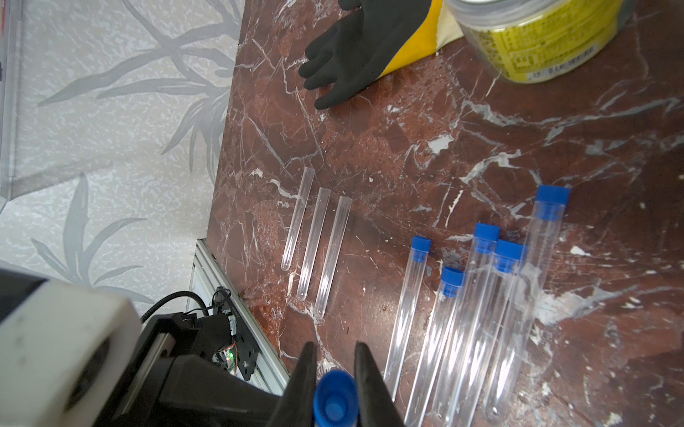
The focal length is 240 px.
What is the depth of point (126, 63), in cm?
49.5
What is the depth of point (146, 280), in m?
0.648
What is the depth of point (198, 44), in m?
0.558
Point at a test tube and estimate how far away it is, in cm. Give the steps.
Position in the image: (307, 177)
Edge pixels: (283, 270), (310, 168)
Size in the image = sqrt((310 - 283)**2 + (270 - 168)**2) = 106 px
Actual size ~ 15.0 cm
Depth = focal length * actual size / size in the image = 240 * 15.0 / 106 = 34.0 cm
